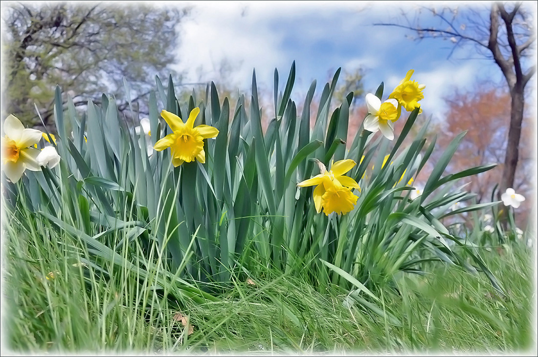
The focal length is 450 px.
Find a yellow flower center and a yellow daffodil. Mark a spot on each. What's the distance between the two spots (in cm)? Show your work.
Yellow flower center: pixel (338, 200), depth ~ 61.0 cm
Yellow daffodil: pixel (185, 138), depth ~ 59.0 cm
Gap in the image plane ~ 22.2 cm
Depth gap = 61.0 - 59.0 = 2.0 cm
Total distance = sqrt(gap in the image plane**2 + depth gap**2) = sqrt(22.2**2 + 2.0**2) = 22.3 cm
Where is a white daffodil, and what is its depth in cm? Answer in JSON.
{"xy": [381, 115], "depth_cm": 65.7}
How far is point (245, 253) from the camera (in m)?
0.660
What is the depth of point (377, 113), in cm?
65.7
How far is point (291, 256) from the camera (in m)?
0.664
